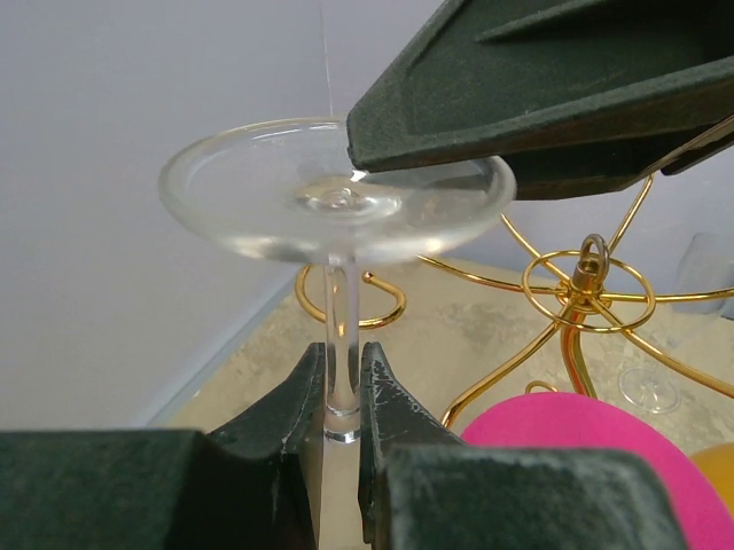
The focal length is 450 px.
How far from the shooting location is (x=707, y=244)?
420 millimetres

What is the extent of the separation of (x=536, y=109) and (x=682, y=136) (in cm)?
4.3

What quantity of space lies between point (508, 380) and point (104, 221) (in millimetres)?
490

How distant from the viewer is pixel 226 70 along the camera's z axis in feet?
1.772

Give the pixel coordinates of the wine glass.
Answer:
(258, 194)

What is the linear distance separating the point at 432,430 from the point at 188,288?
54.0cm

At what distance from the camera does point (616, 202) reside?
64.0 cm

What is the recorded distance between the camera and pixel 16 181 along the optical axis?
36.3 centimetres

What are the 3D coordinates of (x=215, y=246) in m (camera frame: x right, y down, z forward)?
(-0.209, -0.042, 0.590)

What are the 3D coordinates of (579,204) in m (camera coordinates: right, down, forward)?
(0.311, -0.112, 0.666)

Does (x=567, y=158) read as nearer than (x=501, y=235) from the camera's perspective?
Yes

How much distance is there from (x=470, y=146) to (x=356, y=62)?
27.40 inches

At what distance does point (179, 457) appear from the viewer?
1.26 inches

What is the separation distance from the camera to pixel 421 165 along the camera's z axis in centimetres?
9.4

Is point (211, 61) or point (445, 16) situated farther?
point (211, 61)

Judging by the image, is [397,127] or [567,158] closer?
[397,127]

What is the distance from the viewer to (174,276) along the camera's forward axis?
1.768ft

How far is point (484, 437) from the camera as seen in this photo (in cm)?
12.9
